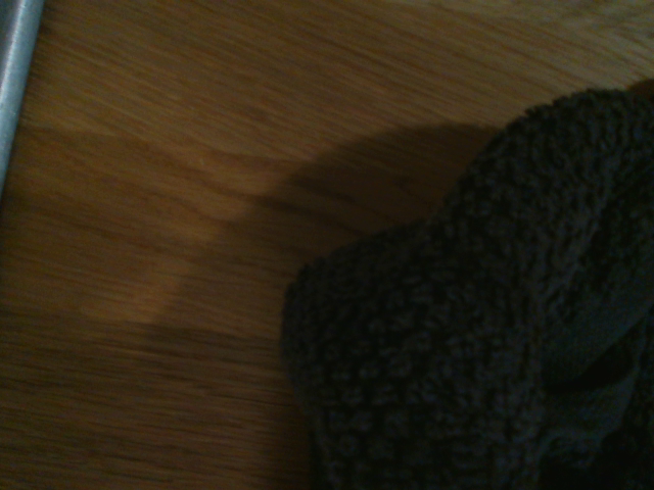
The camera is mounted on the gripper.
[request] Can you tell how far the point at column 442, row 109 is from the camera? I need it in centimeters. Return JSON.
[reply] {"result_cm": 16.6}
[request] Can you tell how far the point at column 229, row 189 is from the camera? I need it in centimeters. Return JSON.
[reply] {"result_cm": 16.3}
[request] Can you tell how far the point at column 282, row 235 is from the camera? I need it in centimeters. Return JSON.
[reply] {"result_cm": 16.3}
